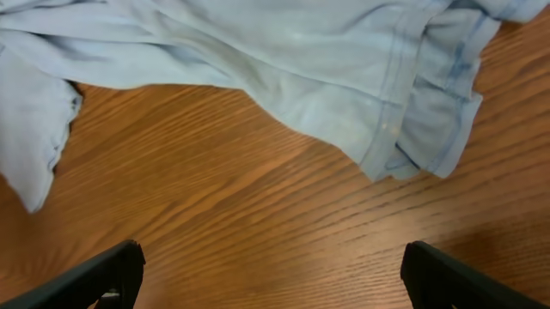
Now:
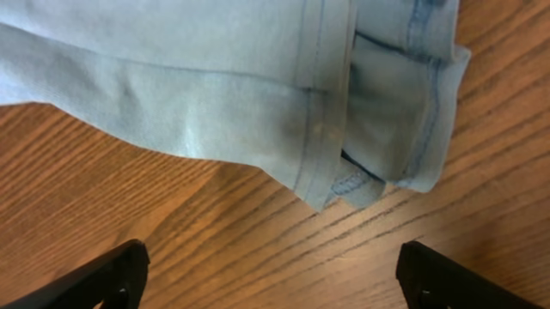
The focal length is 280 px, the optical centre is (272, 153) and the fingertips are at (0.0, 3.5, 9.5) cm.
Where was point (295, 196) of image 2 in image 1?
[358, 171]
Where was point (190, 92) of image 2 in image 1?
[314, 93]
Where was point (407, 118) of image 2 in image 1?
[439, 129]
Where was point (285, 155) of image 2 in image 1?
[360, 140]
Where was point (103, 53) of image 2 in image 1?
[272, 65]
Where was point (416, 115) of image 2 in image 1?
[445, 129]
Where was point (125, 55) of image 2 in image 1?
[284, 67]
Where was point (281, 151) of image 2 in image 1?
[358, 137]
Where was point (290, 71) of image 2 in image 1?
[377, 90]
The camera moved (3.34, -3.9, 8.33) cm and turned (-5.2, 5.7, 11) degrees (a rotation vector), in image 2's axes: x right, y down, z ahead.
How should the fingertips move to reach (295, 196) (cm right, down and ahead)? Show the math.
In image 1: (358, 171)
Lens distortion: small
Corrected for the turn = (358, 171) rotated by (5.2, -5.7, -11) degrees = (328, 132)
Shift in y = 132 − 196 = -64 px
Pixels from centre = 132 − 153 = -21 px
Depth = (focal length × move down − pixels from centre × move ahead) ÷ shift = (280 × (-3.9) − (-21) × 8.33) ÷ (-64) = (-1092 − (-174.93)) ÷ (-64) = -917.07 ÷ (-64) = 14.3 cm
Right of the camera = (x − centre x) × depth ÷ focal length = (295 − 272) × 14.3 ÷ 280 = 1.2 cm
Down from the camera = (y − centre y) × depth ÷ focal length = (196 − 153) × 14.3 ÷ 280 = 2.2 cm
From the fingertips = (right, down, depth) − fingertips = (1.2, 2.2, 14.3) − (0.0, 3.5, 9.5) = (1.2, -1.3, 4.8) cm
Is that point where the fingertips would close? no
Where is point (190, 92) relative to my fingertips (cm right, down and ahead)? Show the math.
In image 1: (314, 93)
Lens distortion: small
Corrected for the turn = (314, 93) rotated by (5.2, -5.7, -11) degrees = (272, 62)
Shift in x = 272 − 190 = 82 px
Pixels from centre = 272 − 272 = 0 px
Depth = (focal length × move right − pixels from centre × move ahead) ÷ shift = (280 × 3.34 − 0 × 8.33) ÷ 82 = (935.2 − 0) ÷ 82 = 935.2 ÷ 82 = 11.4 cm
Right of the camera = (x − centre x) × depth ÷ focal length = (190 − 272) × 11.4 ÷ 280 = -3.3 cm
Down from the camera = (y − centre y) × depth ÷ focal length = (92 − 153) × 11.4 ÷ 280 = -2.5 cm
From the fingertips = (right, down, depth) − fingertips = (-3.3, -2.5, 11.4) − (0.0, 3.5, 9.5) = (-3.3, -6.0, 1.9) cm
Is that point where the fingertips would close? no
